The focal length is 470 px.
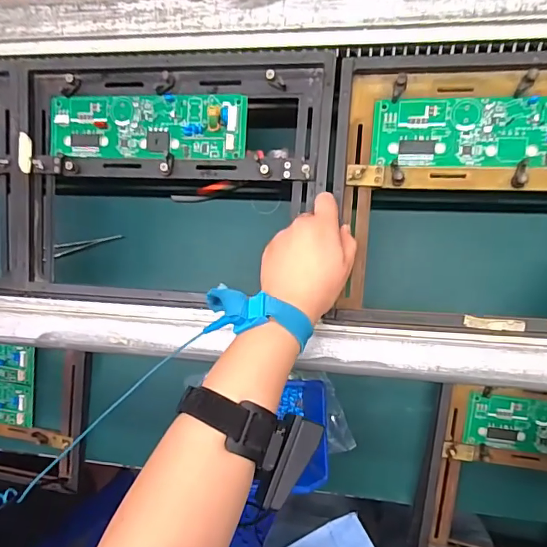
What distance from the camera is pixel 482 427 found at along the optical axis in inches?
18.90

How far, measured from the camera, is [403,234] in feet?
1.73

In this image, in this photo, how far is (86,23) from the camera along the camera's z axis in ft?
1.55

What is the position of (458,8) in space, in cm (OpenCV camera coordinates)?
(14.5, -20.3, 42.1)

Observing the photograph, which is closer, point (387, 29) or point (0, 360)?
point (387, 29)

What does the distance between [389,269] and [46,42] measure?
0.41 m

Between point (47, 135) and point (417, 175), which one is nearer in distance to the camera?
point (417, 175)

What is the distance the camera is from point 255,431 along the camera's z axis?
0.29 m

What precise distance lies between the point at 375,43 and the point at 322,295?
0.23 metres

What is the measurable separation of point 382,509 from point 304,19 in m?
0.76

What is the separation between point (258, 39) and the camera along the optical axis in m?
0.45

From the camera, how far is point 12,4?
19.14 inches

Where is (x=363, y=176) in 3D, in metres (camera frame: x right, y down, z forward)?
(0.076, -0.077, 0.424)

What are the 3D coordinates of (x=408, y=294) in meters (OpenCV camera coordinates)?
(0.150, 0.029, 0.531)

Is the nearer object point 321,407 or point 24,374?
point 321,407

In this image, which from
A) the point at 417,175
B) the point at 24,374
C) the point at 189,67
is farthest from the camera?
the point at 24,374

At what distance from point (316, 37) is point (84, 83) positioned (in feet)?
0.72

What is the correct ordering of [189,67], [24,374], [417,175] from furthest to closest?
[24,374]
[189,67]
[417,175]

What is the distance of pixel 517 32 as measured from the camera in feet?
1.38

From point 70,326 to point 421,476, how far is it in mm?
416

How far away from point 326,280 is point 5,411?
0.48 meters

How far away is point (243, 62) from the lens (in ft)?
1.50

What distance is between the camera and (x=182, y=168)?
461 millimetres
